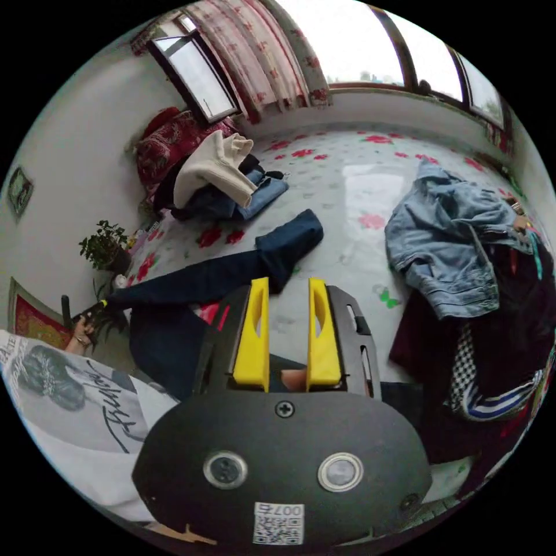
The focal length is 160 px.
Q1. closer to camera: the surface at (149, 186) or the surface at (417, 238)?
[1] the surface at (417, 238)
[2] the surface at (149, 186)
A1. [1] the surface at (417, 238)

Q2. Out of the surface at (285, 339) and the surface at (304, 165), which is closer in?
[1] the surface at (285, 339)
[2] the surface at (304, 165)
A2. [1] the surface at (285, 339)

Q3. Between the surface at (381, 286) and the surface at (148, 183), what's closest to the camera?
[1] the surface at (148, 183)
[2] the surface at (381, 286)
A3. [2] the surface at (381, 286)

